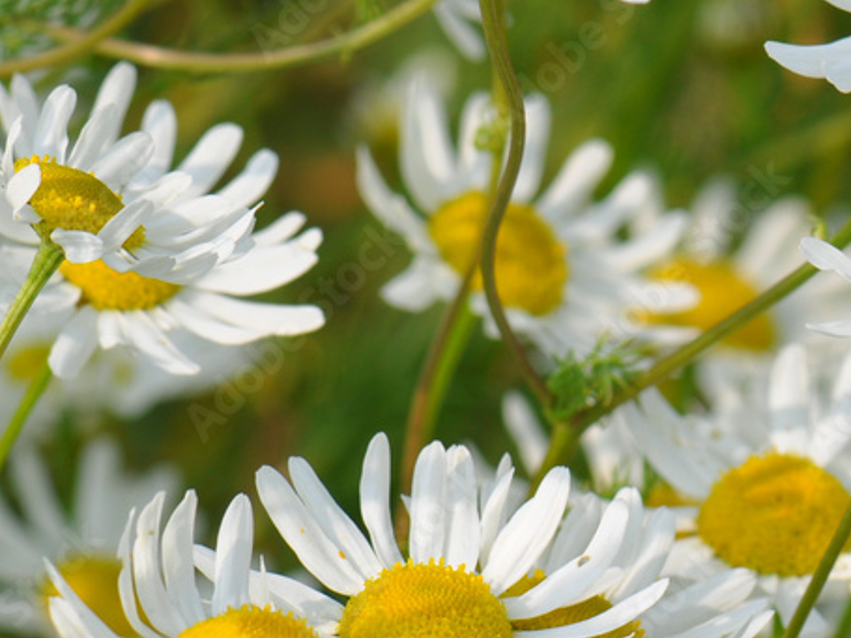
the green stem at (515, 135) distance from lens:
0.252 meters
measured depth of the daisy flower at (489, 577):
0.245 meters
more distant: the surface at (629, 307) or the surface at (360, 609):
the surface at (629, 307)
